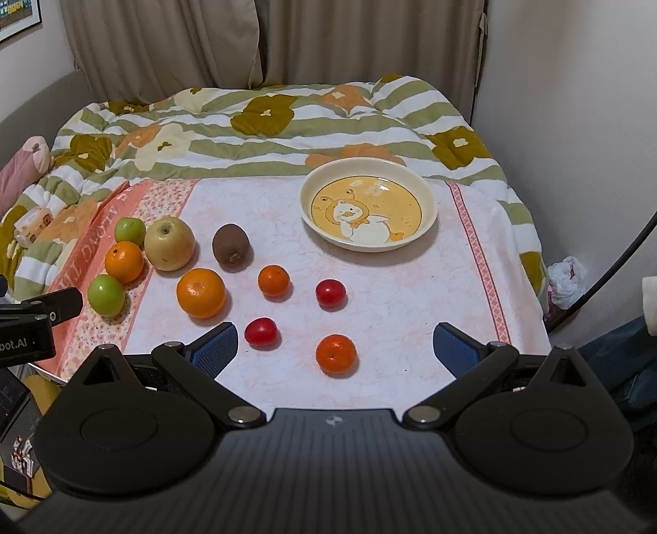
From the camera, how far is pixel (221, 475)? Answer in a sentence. Measured from the camera, pixel (221, 475) is 3.9 centimetres away.
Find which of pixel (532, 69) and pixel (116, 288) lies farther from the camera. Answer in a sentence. Comparing pixel (532, 69) with pixel (116, 288), the object at greater depth is pixel (532, 69).
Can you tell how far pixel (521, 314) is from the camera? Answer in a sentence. Pixel (521, 314) sits 31.2 centimetres from the camera.
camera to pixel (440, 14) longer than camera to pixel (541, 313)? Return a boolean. true
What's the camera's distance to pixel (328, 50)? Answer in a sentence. The picture puts pixel (328, 50) at a depth of 120.4 centimetres.
